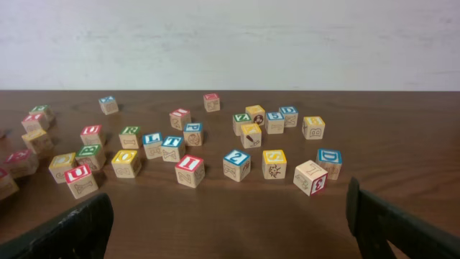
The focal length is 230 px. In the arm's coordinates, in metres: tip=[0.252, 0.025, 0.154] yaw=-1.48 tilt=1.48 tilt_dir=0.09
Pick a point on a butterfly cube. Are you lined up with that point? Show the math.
Butterfly cube: at (237, 159)
Going straight down, the gripper lands: below the image
Offset right in the image ≈ 0.006 m
Offset up in the image ≈ 0.199 m
Image right, in the arm's axes = (cos(yaw), sin(yaw)) = (cos(-1.48), sin(-1.48)) = (0.091, -0.996)
Image up, in the arm's axes = (-sin(yaw), cos(yaw)) = (0.996, 0.091)
Move = offset right × image right + offset up × image up = 0.006 × (0.091, -0.996) + 0.199 × (0.996, 0.091) = (0.199, 0.012) m
Goal = tip + move = (0.252, 0.025) + (0.199, 0.012) = (0.451, 0.037) m
Length of the move = √(0.199² + 0.012²) = 0.199 m
Lined up (within 0.02 m)? 0.199 ≥ 0.02, so no
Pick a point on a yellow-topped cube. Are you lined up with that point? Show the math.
Yellow-topped cube: at (313, 126)
Going straight down, the gripper lands: below the image
Offset right in the image ≈ 0.141 m
Offset up in the image ≈ 0.287 m
Image right, in the arm's axes = (cos(yaw), sin(yaw)) = (cos(-1.48), sin(-1.48)) = (0.091, -0.996)
Image up, in the arm's axes = (-sin(yaw), cos(yaw)) = (0.996, 0.091)
Move = offset right × image right + offset up × image up = 0.141 × (0.091, -0.996) + 0.287 × (0.996, 0.091) = (0.299, -0.114) m
Goal = tip + move = (0.252, 0.025) + (0.299, -0.114) = (0.551, -0.089) m
Length of the move = √(0.299² + (-0.114)²) = 0.320 m
Lined up (within 0.02 m)? 0.320 ≥ 0.02, so no
